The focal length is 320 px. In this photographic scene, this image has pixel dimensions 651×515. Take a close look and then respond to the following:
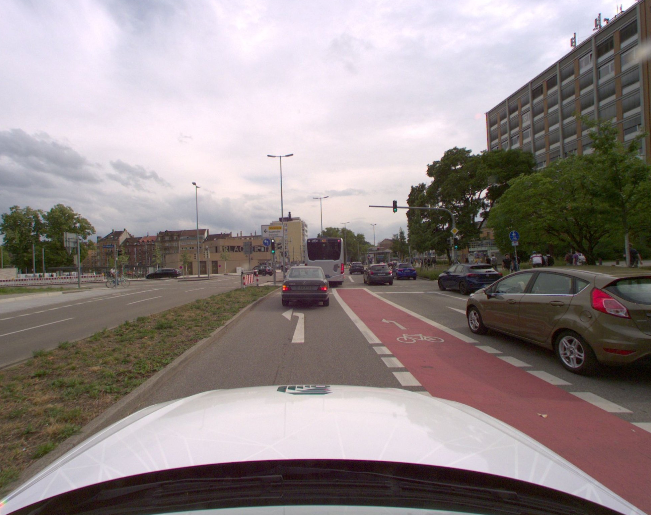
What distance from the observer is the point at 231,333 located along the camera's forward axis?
6971 mm

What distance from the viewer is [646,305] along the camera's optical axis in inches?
160

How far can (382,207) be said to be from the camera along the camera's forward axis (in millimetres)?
24273

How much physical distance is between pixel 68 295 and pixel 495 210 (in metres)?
29.5

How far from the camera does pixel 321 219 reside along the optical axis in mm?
53602

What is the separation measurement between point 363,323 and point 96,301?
1323cm

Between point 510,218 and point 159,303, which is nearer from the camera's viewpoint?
point 159,303

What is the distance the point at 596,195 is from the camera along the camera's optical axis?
1155 centimetres

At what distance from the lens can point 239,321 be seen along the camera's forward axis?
27.8 feet

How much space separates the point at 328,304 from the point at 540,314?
7.00 m

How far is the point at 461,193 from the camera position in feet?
172

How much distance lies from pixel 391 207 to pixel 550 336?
19.7m

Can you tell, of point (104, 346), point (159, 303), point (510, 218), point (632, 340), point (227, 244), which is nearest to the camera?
point (632, 340)

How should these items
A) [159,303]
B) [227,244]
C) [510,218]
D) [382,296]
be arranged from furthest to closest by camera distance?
1. [227,244]
2. [510,218]
3. [382,296]
4. [159,303]

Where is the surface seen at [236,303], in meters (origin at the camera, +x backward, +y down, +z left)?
(-11.52, 1.64, 3.27)

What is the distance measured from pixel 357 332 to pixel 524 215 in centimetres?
1967

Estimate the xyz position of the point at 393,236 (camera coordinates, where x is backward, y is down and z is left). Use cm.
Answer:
(-6470, -407, -1293)

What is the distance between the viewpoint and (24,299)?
52.3 ft

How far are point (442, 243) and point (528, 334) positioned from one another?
5224 centimetres

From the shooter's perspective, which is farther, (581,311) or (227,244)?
(227,244)

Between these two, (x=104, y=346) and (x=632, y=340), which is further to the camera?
(x=104, y=346)

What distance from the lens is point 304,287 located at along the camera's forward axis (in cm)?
1052

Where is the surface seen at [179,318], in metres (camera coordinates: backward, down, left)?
(-8.01, 1.52, 3.77)
